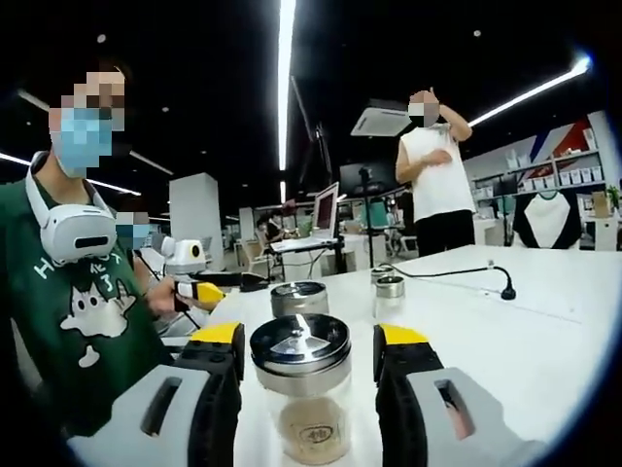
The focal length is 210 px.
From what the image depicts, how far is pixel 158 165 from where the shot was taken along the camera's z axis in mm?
3342

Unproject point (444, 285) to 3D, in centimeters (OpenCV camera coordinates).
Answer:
(34.9, 13.5, 43.2)

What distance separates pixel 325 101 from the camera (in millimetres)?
2542

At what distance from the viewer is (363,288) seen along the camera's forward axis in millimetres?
545

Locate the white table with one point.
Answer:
(543, 341)

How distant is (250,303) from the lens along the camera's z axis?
516 millimetres

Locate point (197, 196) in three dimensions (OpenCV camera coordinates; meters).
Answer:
(-2.323, -0.776, 3.788)

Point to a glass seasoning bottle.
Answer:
[302, 399]

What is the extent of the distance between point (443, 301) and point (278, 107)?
2.64 m

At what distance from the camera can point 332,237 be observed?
2.776ft

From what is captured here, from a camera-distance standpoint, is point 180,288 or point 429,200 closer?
point 180,288

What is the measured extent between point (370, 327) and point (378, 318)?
0.05 meters

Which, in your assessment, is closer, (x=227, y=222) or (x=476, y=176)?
(x=476, y=176)

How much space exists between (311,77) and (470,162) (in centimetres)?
451.7

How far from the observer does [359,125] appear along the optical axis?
2851 mm

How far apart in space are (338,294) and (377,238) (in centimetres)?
182.1

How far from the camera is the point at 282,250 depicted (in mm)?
811

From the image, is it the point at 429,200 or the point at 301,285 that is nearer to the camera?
the point at 301,285

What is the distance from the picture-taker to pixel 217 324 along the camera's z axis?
37.4cm
